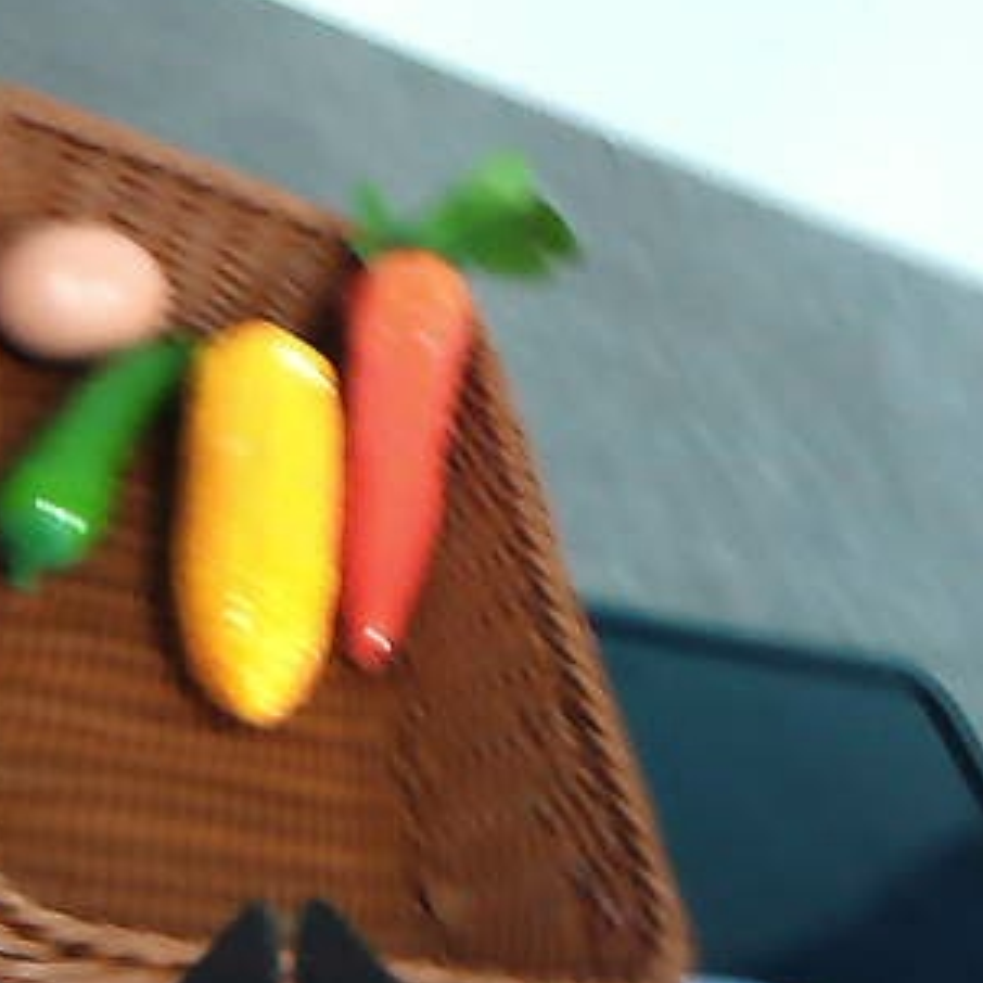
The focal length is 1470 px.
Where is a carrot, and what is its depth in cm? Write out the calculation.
Position in the image: (411, 323)
Endpoints: (421, 590), (473, 173)
Apparent size = sqrt((473 - 421)^2 + (590 - 173)^2) = 420 px
True size ≈ 13.9 cm
Distance = focal length * true size / apparent size = 1470 * 13.9 / 420 = 48.6 cm
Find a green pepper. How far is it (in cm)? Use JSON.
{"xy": [50, 506], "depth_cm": 38.1}
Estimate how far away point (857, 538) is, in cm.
68.5
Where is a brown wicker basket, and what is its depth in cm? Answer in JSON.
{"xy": [86, 815], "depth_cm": 36.2}
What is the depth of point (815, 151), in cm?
88.4
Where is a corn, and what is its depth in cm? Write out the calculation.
Position in the image: (258, 506)
Endpoints: (179, 517), (338, 527)
Apparent size = sqrt((338 - 179)^2 + (527 - 517)^2) = 159 px
True size ≈ 4.4 cm
Distance = focal length * true size / apparent size = 1470 * 4.4 / 159 = 40.7 cm
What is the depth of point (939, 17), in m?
0.823
